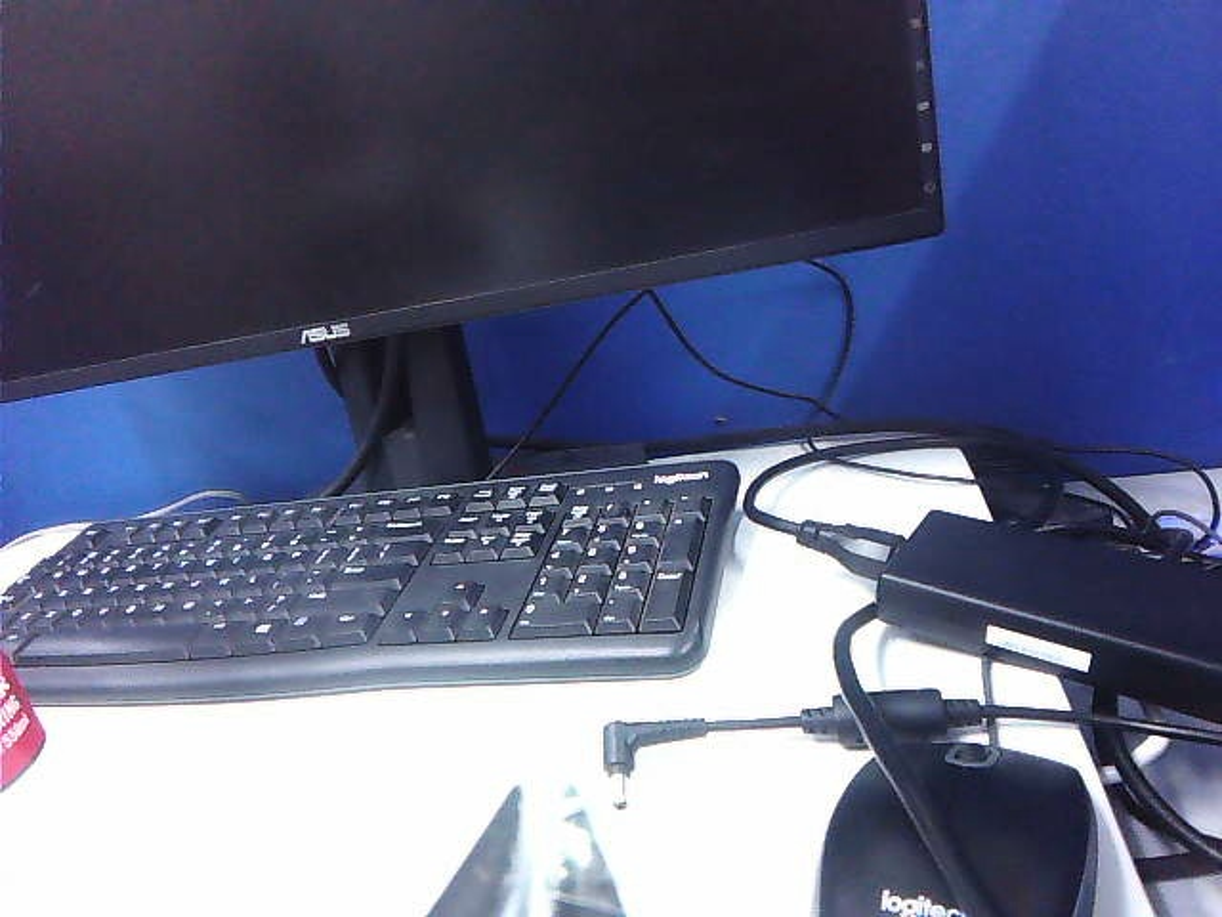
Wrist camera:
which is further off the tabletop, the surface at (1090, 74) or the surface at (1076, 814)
surface at (1090, 74)
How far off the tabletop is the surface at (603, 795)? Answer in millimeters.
0
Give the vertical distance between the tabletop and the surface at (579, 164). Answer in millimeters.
194
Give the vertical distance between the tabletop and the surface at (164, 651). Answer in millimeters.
19
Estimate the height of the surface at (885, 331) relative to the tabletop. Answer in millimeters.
50
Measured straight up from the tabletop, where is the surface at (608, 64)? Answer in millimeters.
232
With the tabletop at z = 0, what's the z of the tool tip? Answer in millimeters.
143
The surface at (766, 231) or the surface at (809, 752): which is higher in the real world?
surface at (766, 231)
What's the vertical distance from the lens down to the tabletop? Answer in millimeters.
209
